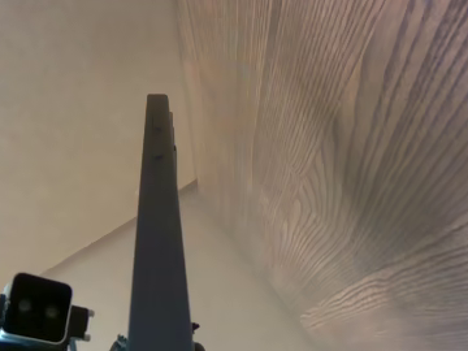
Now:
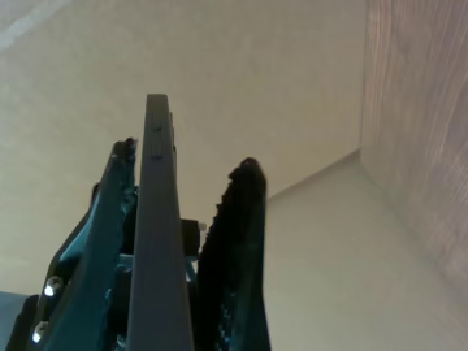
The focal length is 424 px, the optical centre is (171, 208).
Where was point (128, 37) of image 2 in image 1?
out of view
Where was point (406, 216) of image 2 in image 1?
[238, 238]
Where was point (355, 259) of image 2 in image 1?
[199, 281]
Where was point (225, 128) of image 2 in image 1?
[60, 164]
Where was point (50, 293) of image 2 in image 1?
moved
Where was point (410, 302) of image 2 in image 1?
[246, 316]
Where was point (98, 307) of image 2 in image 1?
moved
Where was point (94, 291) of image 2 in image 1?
moved
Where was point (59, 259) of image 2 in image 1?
moved
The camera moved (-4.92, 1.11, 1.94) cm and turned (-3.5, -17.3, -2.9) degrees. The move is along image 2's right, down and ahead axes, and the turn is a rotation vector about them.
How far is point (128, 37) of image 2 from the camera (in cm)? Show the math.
In image 1: out of view, so can't triangulate
Depth ≈ 43.7 cm
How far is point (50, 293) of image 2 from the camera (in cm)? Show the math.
In image 1: it moved, so can't triangulate
Depth ≈ 14.9 cm
